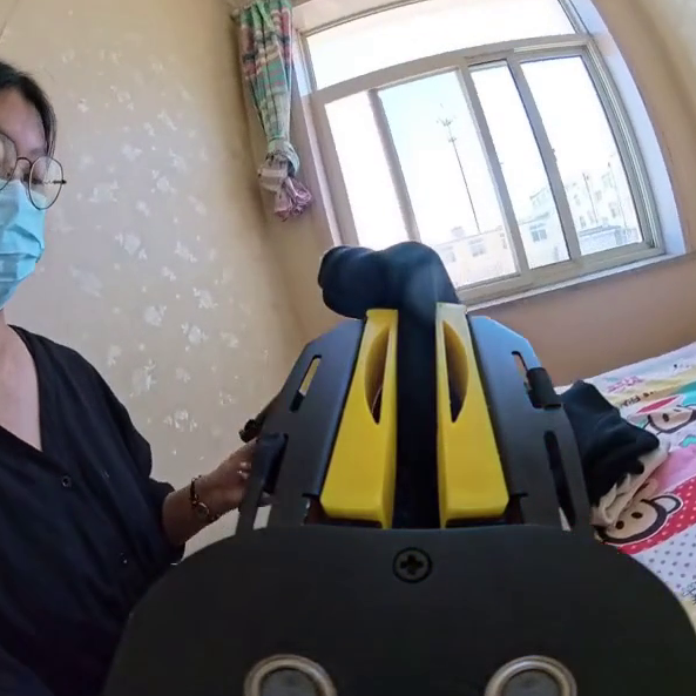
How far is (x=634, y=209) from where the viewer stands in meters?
1.214

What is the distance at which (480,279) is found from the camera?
1559 millimetres

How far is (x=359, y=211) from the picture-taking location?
64.33 inches

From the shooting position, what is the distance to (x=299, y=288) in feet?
5.407

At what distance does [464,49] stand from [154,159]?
5.351ft

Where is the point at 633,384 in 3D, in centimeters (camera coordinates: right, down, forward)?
(83.2, 13.2, 74.6)

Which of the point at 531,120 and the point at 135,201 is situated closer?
the point at 135,201

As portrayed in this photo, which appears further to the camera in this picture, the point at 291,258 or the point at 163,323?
the point at 291,258

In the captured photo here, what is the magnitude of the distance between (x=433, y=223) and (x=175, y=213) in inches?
46.48

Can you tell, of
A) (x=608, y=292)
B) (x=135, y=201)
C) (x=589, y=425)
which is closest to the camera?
(x=589, y=425)

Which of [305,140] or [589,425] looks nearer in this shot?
[589,425]

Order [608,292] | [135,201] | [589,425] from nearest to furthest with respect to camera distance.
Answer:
[589,425]
[135,201]
[608,292]

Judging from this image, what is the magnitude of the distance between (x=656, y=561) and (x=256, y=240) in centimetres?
168.7

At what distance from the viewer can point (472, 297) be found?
1.523m

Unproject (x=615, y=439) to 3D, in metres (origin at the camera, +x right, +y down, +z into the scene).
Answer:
(0.482, 0.185, 0.473)

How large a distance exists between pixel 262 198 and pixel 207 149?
413 mm

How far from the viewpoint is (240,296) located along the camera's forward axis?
51.70 inches

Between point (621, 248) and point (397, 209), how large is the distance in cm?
121.7

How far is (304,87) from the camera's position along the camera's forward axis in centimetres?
148.6

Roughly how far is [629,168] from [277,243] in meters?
1.925

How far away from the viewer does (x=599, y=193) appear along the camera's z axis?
4.142 ft

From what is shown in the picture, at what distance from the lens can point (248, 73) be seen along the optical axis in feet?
4.438

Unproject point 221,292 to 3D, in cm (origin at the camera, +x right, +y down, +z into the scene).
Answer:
(-48.2, -19.7, 121.0)
